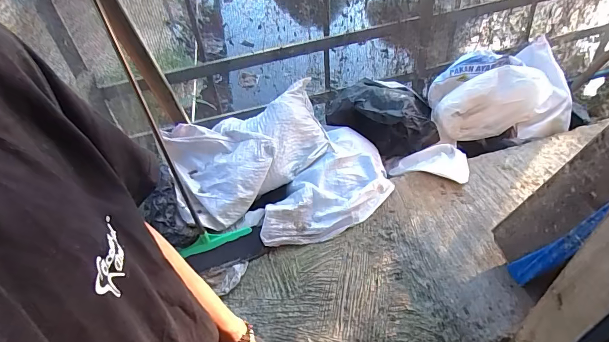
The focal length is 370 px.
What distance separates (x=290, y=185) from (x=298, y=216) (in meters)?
0.206

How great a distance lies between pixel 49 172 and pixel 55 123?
1.42 inches

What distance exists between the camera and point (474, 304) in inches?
48.78

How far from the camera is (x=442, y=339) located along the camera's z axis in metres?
1.224

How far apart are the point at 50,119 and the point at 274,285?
4.077ft

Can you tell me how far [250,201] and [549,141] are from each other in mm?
1401

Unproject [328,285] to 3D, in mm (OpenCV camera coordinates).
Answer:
(88, 425, 1373)

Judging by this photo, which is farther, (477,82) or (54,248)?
(477,82)

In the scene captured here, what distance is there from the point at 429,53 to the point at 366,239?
1.489m

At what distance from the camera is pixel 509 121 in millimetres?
1827

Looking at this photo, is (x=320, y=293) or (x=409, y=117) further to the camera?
(x=409, y=117)

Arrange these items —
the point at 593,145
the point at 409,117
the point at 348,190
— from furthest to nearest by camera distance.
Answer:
1. the point at 409,117
2. the point at 348,190
3. the point at 593,145

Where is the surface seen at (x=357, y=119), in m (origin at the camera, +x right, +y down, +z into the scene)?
(0.271, -0.264, 1.885)

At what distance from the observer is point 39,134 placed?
0.241 metres

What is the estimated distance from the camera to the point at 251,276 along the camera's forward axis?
1.411 meters

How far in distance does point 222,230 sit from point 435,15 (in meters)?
2.085

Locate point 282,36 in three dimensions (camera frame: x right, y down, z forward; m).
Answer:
(-0.132, -0.812, 2.219)

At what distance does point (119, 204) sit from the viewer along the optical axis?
30.4cm

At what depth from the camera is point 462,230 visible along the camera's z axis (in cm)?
141.0

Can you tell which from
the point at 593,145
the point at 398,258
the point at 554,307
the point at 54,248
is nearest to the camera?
the point at 54,248

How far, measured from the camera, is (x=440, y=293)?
4.242 ft

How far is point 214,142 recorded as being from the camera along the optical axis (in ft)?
5.298

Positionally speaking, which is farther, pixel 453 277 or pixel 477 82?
pixel 477 82
